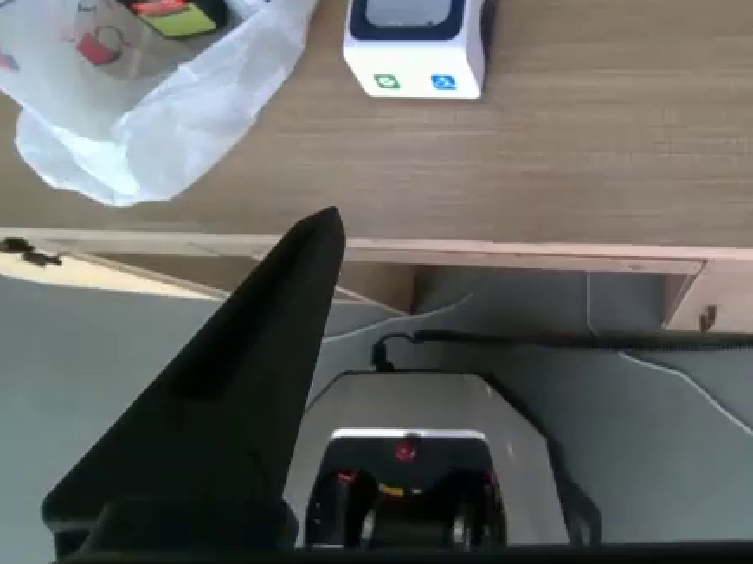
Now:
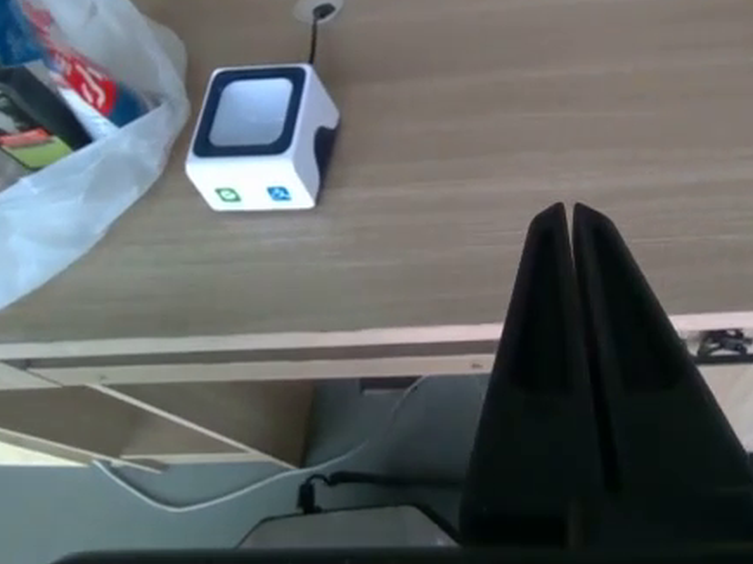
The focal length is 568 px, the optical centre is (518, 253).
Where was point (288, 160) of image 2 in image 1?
[458, 46]
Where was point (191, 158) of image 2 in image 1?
[349, 40]
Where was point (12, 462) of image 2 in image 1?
[155, 292]
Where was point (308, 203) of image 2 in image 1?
[475, 93]
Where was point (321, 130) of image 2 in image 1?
[485, 4]
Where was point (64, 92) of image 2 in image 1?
out of view
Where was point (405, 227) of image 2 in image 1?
[582, 126]
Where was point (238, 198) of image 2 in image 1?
[397, 85]
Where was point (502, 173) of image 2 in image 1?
[694, 63]
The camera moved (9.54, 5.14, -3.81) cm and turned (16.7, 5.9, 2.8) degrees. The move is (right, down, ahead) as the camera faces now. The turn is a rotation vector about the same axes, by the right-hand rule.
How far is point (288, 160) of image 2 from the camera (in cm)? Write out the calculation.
Match in image 1: (458, 46)
Lens distortion: small
With the camera's turn undone = (458, 46) rotated by (-16.7, -5.9, -2.8) degrees = (397, 223)
Shift in x = 397 - 288 = 109 px
Pixels from centre = 397 - 518 = -121 px
Depth = (focal length · move right - pixels from centre · move ahead) / shift = (568 · 9.54 - (-121) · (-3.81)) / 109 = (5418.72 - 461.01) / 109 = 4957.71 / 109 = 45.5 cm
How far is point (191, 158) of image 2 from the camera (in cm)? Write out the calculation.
Match in image 1: (349, 40)
Lens distortion: small
With the camera's turn undone = (349, 40) rotated by (-16.7, -5.9, -2.8) degrees = (289, 220)
Shift in x = 289 - 191 = 98 px
Pixels from centre = 289 - 518 = -229 px
Depth = (focal length · move right - pixels from centre · move ahead) / shift = (568 · 9.54 - (-229) · (-3.81)) / 98 = (5418.72 - 872.49) / 98 = 4546.23 / 98 = 46.4 cm
